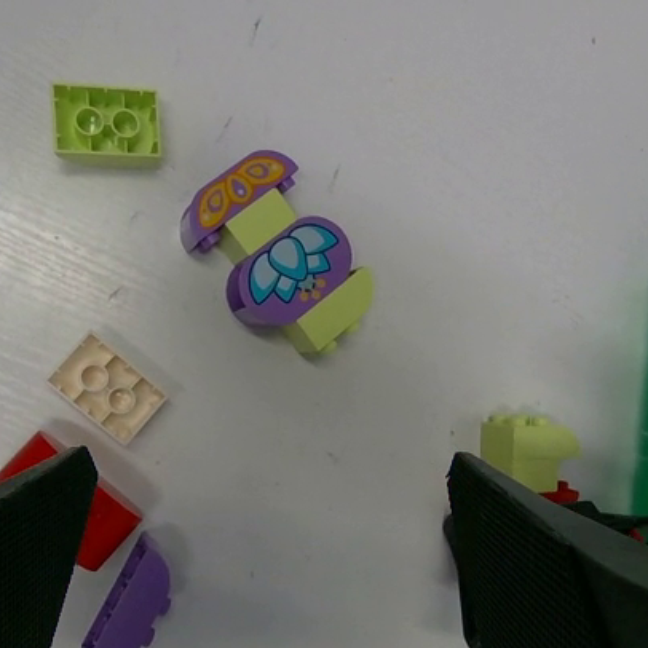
### Considering only width, is the cream brick at (109, 388) narrow enough to pass between fingers opened to 1.6 centimetres?
[A] Yes
[B] No
[B]

### Based on the image, is the flat green brick at (109, 122) more than 2 centimetres across?
[A] No
[B] Yes
[B]

### Pick up or down. In the frame, which way is the cream brick at (109, 388) from the flat green brick at (109, 122)?
[A] up
[B] down
[B]

